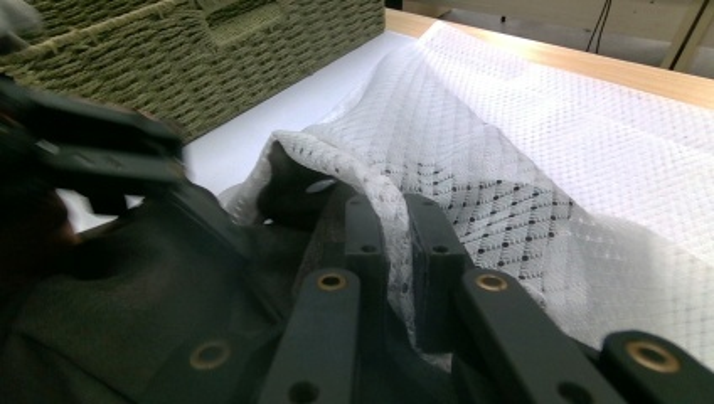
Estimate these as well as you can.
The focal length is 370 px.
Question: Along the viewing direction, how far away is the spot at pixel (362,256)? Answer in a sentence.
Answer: The camera is separated from the spot at pixel (362,256) by 7.5 cm.

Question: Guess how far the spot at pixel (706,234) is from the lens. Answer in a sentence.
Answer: The spot at pixel (706,234) lies at roughly 21.5 cm from the camera.

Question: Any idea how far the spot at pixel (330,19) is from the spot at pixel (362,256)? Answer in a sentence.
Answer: Between the spot at pixel (330,19) and the spot at pixel (362,256), the distance is 40.9 cm.

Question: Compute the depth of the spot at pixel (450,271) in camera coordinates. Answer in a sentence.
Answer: The estimated depth of the spot at pixel (450,271) from the camera is 7.4 cm.

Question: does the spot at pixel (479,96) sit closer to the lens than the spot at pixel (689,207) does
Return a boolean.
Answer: False

